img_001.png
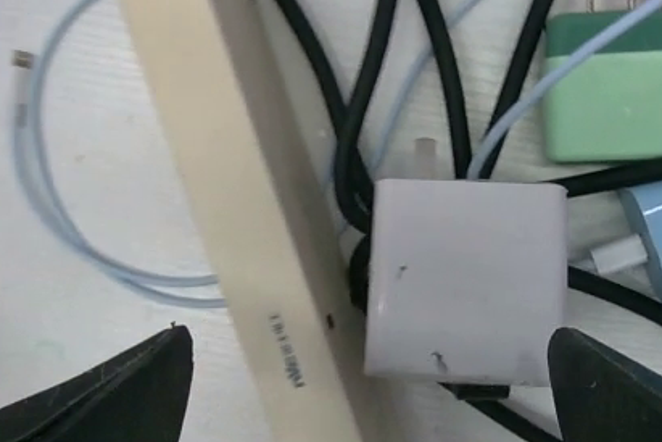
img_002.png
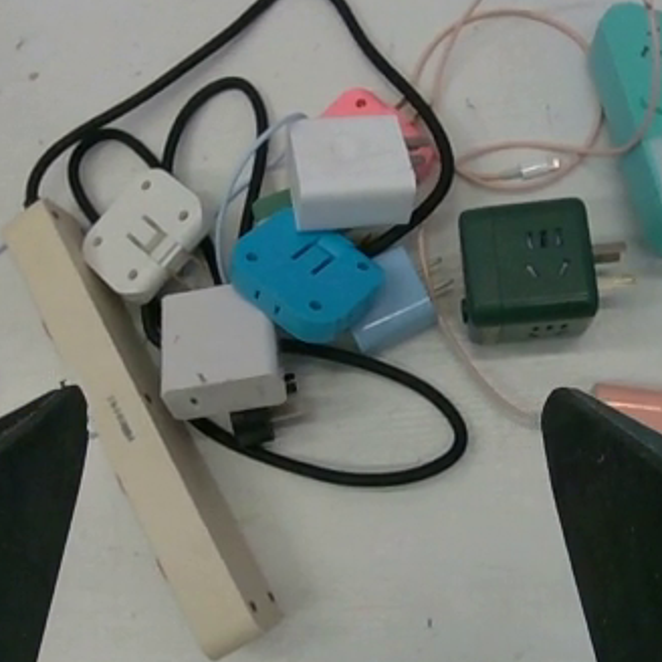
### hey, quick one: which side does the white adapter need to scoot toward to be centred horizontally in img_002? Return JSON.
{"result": "right"}

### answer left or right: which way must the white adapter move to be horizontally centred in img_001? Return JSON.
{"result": "left"}

